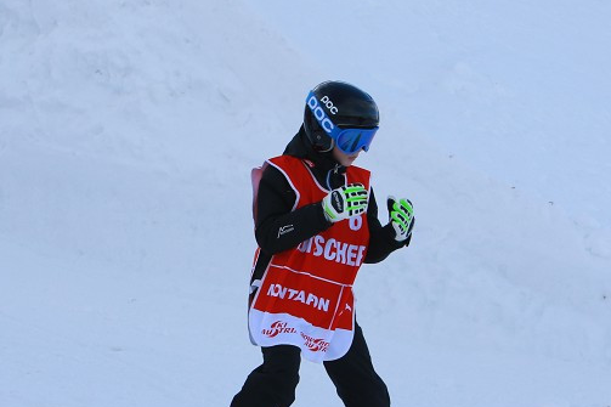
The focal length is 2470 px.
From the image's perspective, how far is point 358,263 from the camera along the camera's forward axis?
1032 cm

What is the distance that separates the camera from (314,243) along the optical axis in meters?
10.1

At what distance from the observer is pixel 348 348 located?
33.5ft

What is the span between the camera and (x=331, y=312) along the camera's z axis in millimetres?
10057

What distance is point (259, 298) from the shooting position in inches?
399

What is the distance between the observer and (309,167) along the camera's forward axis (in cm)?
1003

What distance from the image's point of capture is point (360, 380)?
10399 mm

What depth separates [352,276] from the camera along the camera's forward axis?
1028 cm
